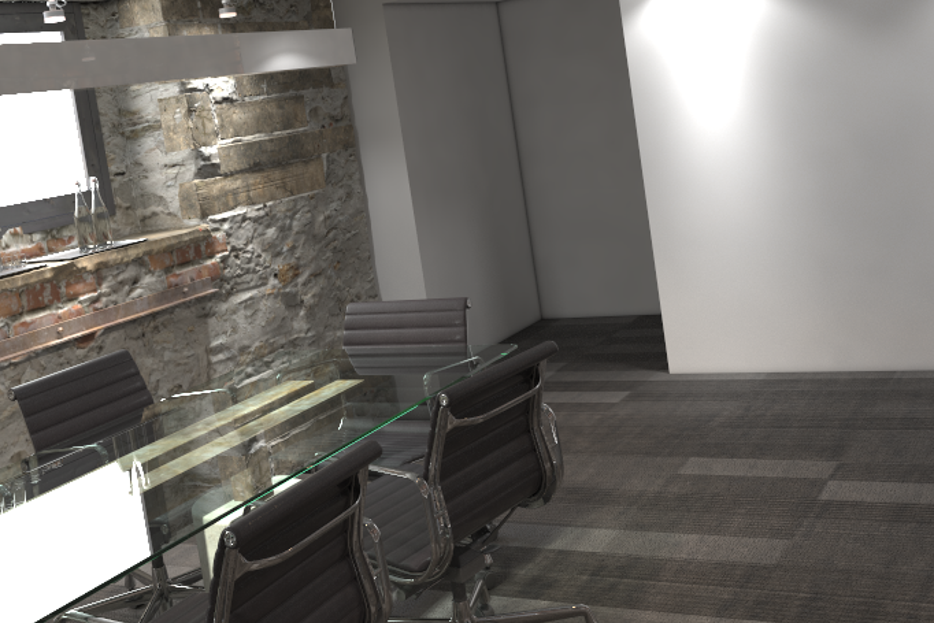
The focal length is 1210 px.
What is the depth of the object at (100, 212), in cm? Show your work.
Edge pixels: (94, 176), (104, 248)
Actual size ≈ 30.3 cm
Size in the image = √((104 − 94)² + (248 − 176)²) = 73 px
Depth = focal length × actual size / size in the image = 1210 × 30.3 / 73 = 502.2 cm
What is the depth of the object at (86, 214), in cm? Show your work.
Edge pixels: (78, 182), (86, 253)
Actual size ≈ 29.3 cm
Size in the image = √((86 − 78)² + (253 − 182)²) = 71 px
Depth = focal length × actual size / size in the image = 1210 × 29.3 / 71 = 499.3 cm
